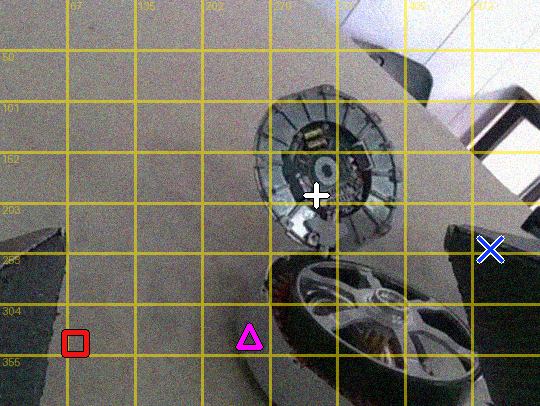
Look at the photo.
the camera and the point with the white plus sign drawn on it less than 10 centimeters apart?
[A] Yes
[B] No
B
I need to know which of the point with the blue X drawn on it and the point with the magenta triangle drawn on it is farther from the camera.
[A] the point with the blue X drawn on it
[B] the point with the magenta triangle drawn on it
B
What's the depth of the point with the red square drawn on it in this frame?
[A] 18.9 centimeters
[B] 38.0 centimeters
A
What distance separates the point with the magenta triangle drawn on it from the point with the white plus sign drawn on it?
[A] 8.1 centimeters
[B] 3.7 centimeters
A
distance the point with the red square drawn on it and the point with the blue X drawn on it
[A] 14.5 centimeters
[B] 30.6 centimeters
A
